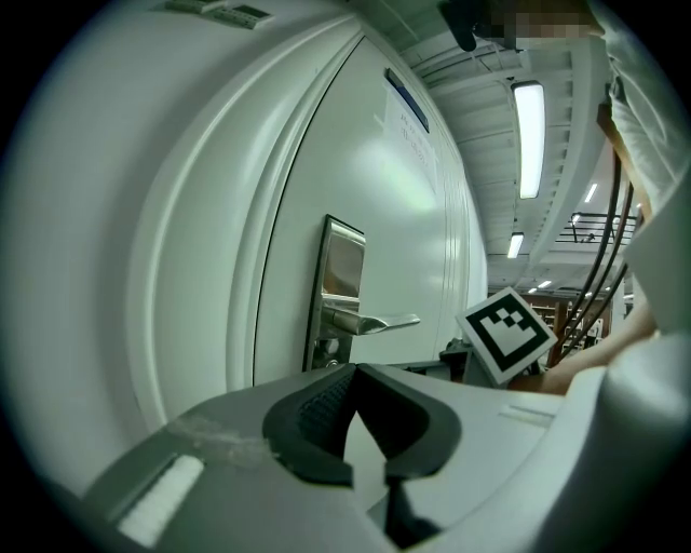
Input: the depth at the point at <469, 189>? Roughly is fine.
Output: 1.10 meters
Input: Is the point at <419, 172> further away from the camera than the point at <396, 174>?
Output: yes
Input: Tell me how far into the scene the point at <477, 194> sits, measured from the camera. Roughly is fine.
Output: 1.49 meters
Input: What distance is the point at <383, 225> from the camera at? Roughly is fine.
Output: 0.28 meters
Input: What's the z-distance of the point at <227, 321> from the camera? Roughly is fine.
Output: 0.12 meters
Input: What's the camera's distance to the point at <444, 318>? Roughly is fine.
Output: 0.54 meters
